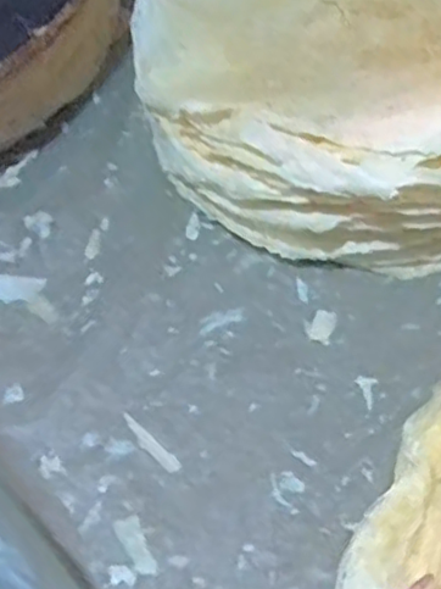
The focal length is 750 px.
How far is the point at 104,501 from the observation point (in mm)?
493

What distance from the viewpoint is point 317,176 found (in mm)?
489

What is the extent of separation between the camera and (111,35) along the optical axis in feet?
2.256

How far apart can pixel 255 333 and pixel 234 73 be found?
0.211 m

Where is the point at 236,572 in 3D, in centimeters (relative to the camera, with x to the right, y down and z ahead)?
(1.0, 16.8, 46.6)

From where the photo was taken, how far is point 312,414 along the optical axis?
1.686 ft

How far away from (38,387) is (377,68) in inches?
13.75

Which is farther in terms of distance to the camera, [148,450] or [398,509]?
[148,450]

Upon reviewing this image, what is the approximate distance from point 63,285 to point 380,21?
33.8 centimetres

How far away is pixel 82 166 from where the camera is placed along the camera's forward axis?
622mm

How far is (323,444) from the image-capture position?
1.648 ft

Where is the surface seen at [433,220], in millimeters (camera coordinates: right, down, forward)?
(147, -51, 508)

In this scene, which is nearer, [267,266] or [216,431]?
[216,431]

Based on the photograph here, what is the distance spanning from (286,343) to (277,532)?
0.130 m

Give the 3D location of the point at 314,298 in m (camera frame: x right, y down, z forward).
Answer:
(0.070, 0.003, 0.555)

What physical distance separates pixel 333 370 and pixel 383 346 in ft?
0.133

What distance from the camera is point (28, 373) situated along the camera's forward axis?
0.543 m

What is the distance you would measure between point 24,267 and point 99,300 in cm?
6.6

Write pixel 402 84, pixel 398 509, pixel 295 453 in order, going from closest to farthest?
pixel 398 509
pixel 295 453
pixel 402 84

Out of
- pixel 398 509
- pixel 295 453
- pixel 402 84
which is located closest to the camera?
pixel 398 509

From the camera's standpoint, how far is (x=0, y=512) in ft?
1.533

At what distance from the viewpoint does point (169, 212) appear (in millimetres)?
604
